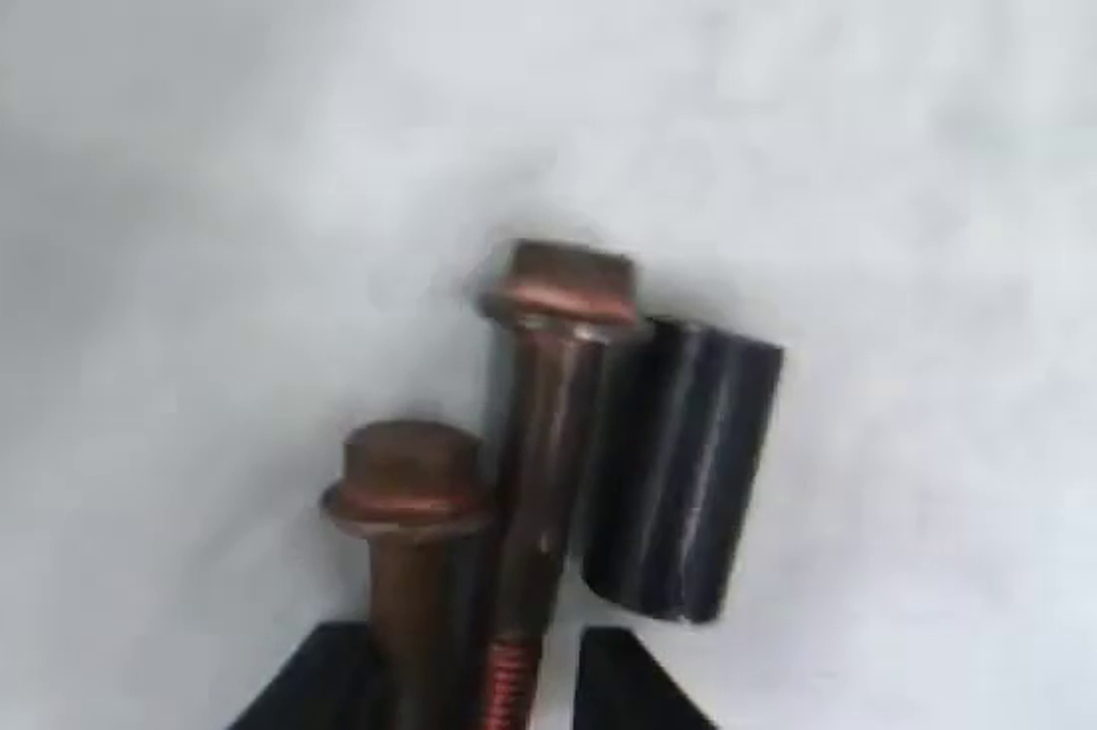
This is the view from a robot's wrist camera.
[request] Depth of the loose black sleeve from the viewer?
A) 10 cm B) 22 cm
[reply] A)
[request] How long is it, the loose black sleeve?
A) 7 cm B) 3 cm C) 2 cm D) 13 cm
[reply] B)
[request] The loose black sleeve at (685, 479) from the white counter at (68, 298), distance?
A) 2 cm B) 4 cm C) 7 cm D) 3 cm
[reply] C)
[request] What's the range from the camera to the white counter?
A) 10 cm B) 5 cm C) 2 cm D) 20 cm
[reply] A)
